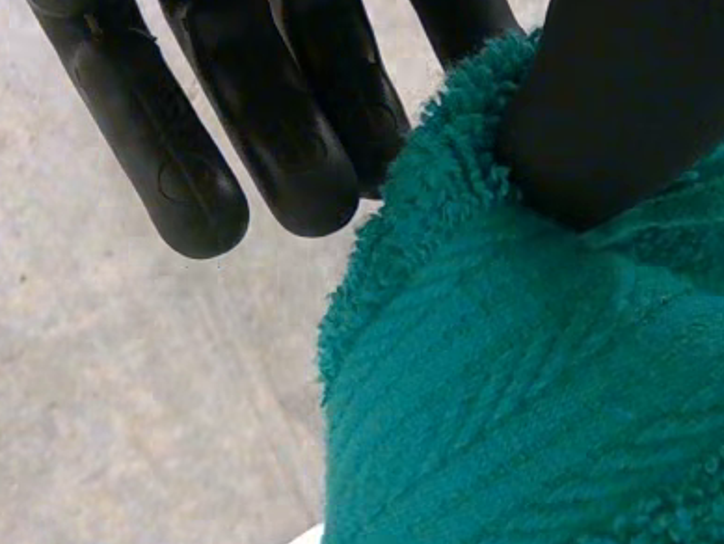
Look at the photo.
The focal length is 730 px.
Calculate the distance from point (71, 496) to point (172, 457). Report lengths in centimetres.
I get 8.5 centimetres.

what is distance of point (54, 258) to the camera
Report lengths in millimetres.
Around 630 millimetres.

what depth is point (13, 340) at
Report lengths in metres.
0.616 metres from the camera.

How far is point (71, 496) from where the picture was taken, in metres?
That's 0.628 metres.

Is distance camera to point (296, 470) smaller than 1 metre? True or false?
true

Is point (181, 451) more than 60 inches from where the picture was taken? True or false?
false

